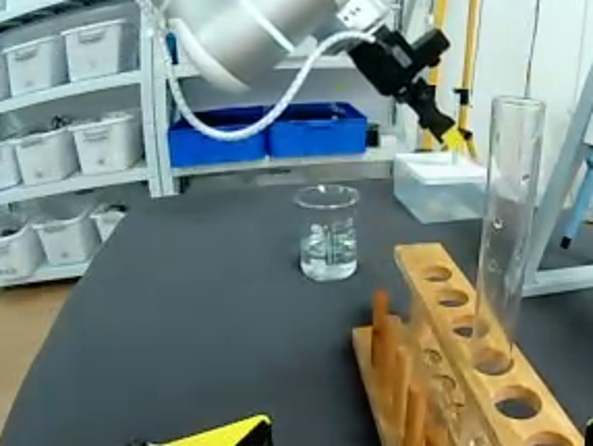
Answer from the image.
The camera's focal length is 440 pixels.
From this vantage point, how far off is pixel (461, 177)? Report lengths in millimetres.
545
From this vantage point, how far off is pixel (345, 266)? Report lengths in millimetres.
440
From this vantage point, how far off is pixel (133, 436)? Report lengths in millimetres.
266
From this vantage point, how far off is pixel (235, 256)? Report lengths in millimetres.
512
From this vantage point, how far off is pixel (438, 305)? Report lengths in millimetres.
235
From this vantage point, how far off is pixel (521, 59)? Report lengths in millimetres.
2267
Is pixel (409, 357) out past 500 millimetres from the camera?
Nope.
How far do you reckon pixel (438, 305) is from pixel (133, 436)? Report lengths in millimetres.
225
